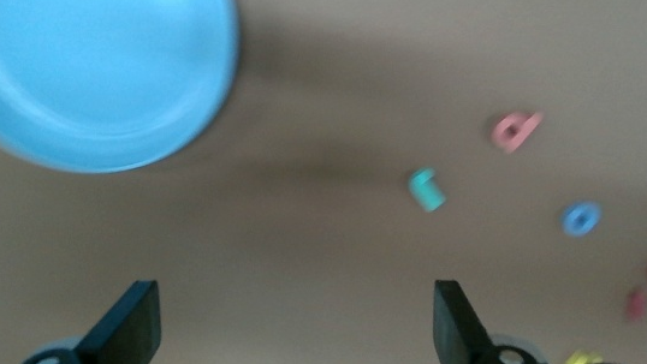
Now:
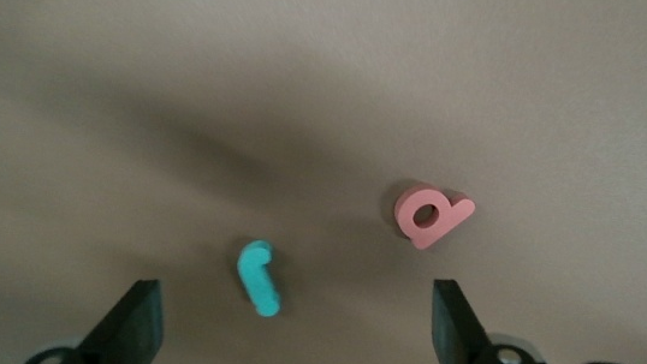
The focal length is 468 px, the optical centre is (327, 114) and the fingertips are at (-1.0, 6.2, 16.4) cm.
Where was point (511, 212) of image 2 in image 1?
[562, 117]
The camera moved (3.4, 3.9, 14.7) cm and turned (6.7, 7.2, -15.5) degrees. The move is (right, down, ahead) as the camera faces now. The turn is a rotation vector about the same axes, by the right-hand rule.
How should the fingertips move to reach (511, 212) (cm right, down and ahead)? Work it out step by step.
Match in image 1: (562, 117)
Lens distortion: small
Without the rotation = (562, 117) rotated by (-6.7, -7.2, 15.5) degrees = (480, 223)
Disparity in x = 480 − 511 = -31 px
Pixels from centre = 480 − 327 = 153 px
Depth = (focal length × move right − pixels from centre × move ahead) / disparity = (468 × 3.4 − 153 × 14.7) / (-31) = (1591.2 − 2249.1) / (-31) = -657.9 / (-31) = 21.2 cm
Right of the camera = (x − centre x) × depth / focal length = (511 − 327) × 21.2 / 468 = 8.3 cm
Down from the camera = (y − centre y) × depth / focal length = (212 − 114) × 21.2 / 468 = 4.4 cm
From the fingertips = (right, down, depth) − fingertips = (8.3, 4.4, 21.2) − (-1.0, 6.2, 16.4) = (9.3, -1.8, 4.8) cm
Would the fingertips close on that exact spot? no
